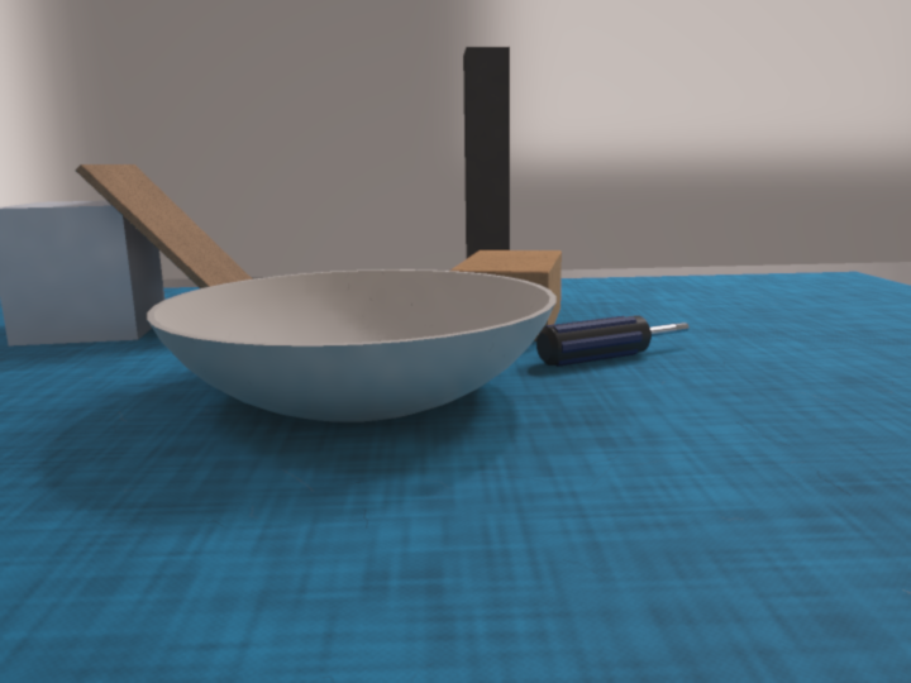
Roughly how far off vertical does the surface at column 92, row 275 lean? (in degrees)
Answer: 0 degrees
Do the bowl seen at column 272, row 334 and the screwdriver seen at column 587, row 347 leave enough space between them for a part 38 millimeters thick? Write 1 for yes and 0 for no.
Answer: 0
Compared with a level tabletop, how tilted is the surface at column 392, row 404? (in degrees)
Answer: 39 degrees
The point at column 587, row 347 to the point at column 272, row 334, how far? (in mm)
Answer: 173 millimeters
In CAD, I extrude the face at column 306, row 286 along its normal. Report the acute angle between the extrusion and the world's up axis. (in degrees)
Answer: 65 degrees
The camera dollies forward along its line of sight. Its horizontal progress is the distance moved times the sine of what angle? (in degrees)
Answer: 76 degrees
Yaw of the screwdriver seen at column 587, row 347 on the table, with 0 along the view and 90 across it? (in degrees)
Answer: 65 degrees
